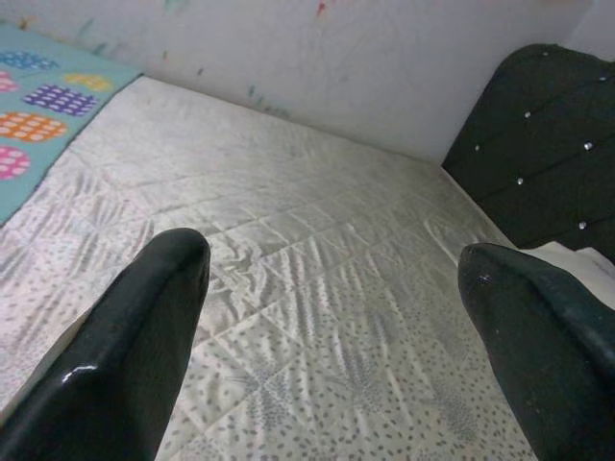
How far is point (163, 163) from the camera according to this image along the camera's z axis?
0.871m

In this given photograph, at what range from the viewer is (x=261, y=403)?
487mm

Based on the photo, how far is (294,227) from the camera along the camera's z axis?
2.789 feet

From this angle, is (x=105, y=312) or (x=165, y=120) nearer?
(x=105, y=312)

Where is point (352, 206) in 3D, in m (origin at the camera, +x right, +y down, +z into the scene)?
(0.104, -0.065, 1.035)

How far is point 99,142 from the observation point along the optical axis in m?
0.845

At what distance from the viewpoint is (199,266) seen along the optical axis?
3.56 inches

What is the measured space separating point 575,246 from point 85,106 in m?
1.305

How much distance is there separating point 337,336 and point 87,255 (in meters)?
0.401

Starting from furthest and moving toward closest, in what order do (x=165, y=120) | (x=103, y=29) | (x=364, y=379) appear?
(x=103, y=29)
(x=165, y=120)
(x=364, y=379)

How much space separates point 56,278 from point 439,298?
27.43 inches

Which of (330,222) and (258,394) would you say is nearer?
(258,394)

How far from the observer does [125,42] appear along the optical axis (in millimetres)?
1228

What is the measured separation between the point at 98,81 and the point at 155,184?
0.511 m

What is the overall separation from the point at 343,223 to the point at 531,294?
0.877 m

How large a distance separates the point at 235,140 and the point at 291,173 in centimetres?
19.1

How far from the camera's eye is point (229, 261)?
683 mm

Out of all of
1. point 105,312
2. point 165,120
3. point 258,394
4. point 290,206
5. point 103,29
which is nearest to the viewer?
point 105,312

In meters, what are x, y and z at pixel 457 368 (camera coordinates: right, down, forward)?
(0.251, 0.237, 0.676)

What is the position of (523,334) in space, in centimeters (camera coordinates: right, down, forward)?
(4.0, 2.0, 7.5)

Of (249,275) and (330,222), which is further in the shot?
(330,222)

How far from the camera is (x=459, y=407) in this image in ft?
1.981

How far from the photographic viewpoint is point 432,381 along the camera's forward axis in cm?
62.6
